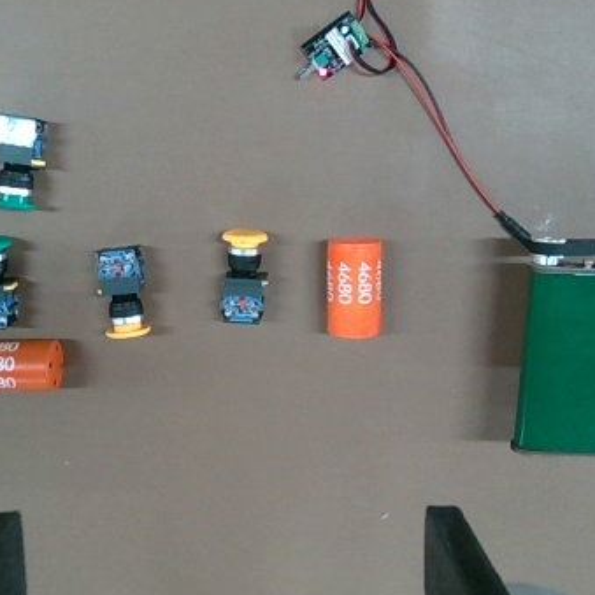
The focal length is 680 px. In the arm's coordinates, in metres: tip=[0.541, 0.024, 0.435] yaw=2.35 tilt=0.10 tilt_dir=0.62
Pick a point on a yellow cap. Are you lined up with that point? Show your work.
Yellow cap: at (241, 239)
Going straight down, the gripper lands at: (268, 243)
Error right in the image ≈ -0.023 m
Error up in the image ≈ 0.008 m
Image right, in the arm's axes = (cos(yaw), sin(yaw)) = (cos(2.35), sin(2.35)) = (-0.703, 0.711)
Image up, in the arm's axes = (-sin(yaw), cos(yaw)) = (-0.711, -0.703)
Move = error right × image right + error up × image up = -0.023 × (-0.703, 0.711) + 0.008 × (-0.711, -0.703) = (0.010, -0.022) m
New position = tip + move = (0.541, 0.024) + (0.010, -0.022) = (0.551, 0.002) m
Distance to move = √(0.010² + (-0.022)²) = 0.024 m
Lined up (within 0.02 m)? 0.024 ≥ 0.02, so no
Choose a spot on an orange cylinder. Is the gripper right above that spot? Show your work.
Orange cylinder: at (355, 258)
Going straight down, the gripper lands at: (268, 243)
Error right in the image ≈ 0.071 m
Error up in the image ≈ -0.007 m
Image right, in the arm's axes = (cos(yaw), sin(yaw)) = (cos(2.35), sin(2.35)) = (-0.703, 0.711)
Image up, in the arm's axes = (-sin(yaw), cos(yaw)) = (-0.711, -0.703)
Move = error right × image right + error up × image up = 0.071 × (-0.703, 0.711) + (-0.007) × (-0.711, -0.703) = (-0.045, 0.055) m
New position = tip + move = (0.541, 0.024) + (-0.045, 0.055) = (0.496, 0.079) m
Distance to move = √((-0.045)² + 0.055²) = 0.071 m
Lined up (within 0.02 m)? 0.071 ≥ 0.02, so no
